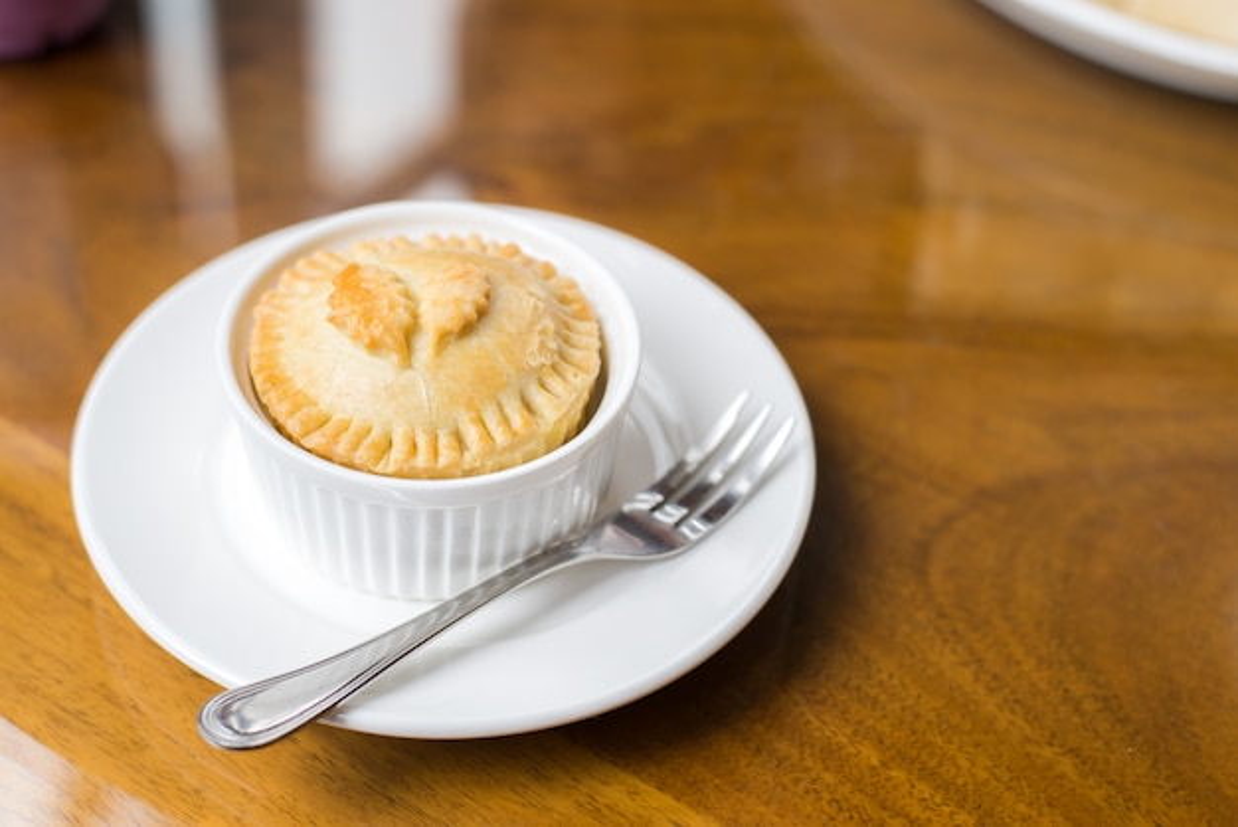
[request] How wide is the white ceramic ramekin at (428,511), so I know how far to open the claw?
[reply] 90 mm
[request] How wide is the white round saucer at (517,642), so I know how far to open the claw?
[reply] 158 mm
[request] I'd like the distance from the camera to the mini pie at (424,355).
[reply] 458 mm
